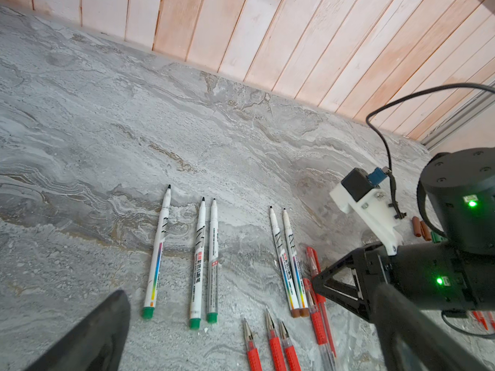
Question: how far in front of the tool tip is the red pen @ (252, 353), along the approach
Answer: ~7.1 centimetres.

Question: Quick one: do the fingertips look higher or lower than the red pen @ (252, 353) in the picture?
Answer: Higher.

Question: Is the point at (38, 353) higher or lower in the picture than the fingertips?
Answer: Lower.

